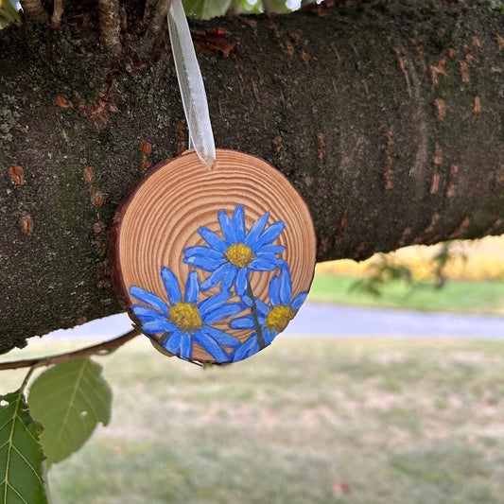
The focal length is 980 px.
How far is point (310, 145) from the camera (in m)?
0.411
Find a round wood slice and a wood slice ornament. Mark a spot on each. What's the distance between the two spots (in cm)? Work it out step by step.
Round wood slice: pixel (195, 208), depth ~ 38.1 cm
Wood slice ornament: pixel (213, 255), depth ~ 38.5 cm
Offset across the image ~ 2.0 cm
Depth offset = 38.5 - 38.1 = 0.4 cm
Total distance = sqrt(offset across the image**2 + depth offset**2) = sqrt(2.0**2 + 0.4**2) = 2.0 cm
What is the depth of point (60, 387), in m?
0.548
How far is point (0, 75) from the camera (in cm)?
35.6
